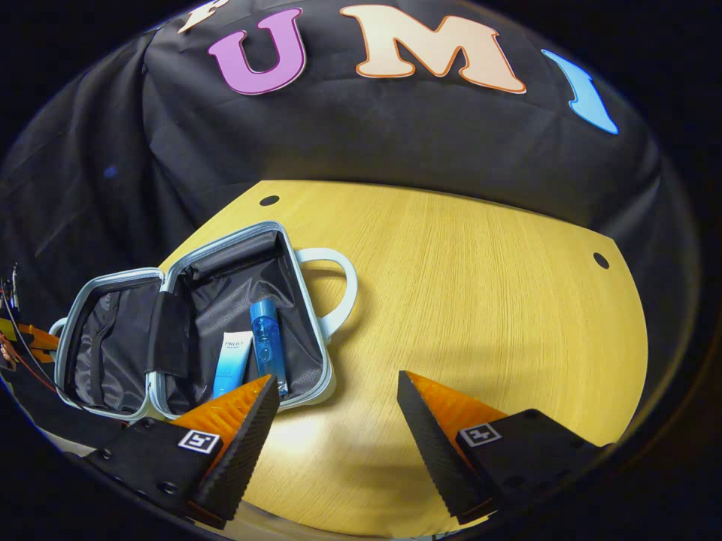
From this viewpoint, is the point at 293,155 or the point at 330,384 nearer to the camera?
the point at 330,384

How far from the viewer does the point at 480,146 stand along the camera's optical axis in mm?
424

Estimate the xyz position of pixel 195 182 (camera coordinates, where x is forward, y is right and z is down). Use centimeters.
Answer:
(76.4, -66.9, -42.4)

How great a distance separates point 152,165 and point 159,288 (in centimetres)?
80.6

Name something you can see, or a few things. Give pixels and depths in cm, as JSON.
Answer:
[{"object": "wooden table", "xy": [456, 300], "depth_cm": 34.5}, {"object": "suitcase", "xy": [192, 330], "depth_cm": 28.3}, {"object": "tube", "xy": [232, 362], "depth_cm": 24.6}]

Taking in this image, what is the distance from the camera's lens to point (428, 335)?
12.05 inches

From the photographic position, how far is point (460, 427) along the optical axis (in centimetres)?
7.5

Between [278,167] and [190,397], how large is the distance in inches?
27.89

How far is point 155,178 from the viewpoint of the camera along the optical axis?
2.158 feet

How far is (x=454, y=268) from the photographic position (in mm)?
392

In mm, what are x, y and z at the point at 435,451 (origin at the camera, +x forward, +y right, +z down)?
(69, 34, 84)

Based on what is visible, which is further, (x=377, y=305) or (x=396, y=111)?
(x=396, y=111)

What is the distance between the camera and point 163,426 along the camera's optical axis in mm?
51

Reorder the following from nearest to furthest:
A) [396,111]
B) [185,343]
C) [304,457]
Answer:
[304,457] < [185,343] < [396,111]

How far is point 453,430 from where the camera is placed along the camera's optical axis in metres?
0.075

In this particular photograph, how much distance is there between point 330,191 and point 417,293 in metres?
0.431

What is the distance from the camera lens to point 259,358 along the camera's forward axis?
24.5 cm

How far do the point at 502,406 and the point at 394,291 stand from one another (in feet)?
0.820
